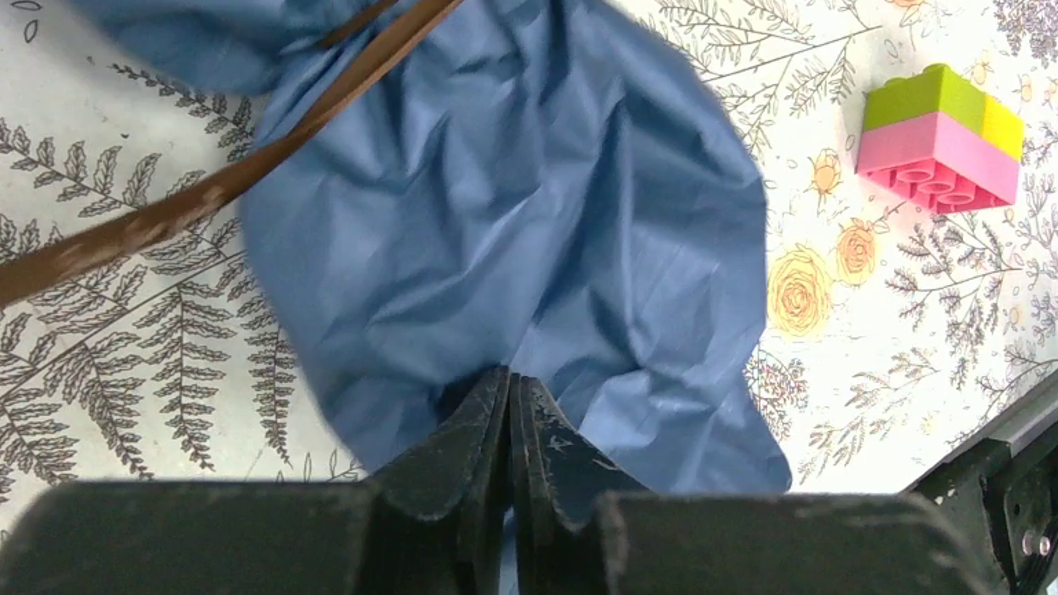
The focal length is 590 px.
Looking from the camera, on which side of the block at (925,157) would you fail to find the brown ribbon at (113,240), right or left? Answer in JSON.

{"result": "right"}

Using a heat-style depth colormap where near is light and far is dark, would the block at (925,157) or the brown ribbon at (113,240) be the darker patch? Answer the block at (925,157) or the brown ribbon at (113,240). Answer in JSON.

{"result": "the block"}

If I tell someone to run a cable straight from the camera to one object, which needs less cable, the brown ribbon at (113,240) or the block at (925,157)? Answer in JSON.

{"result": "the brown ribbon"}

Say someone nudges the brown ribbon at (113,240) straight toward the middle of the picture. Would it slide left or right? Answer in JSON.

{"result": "right"}

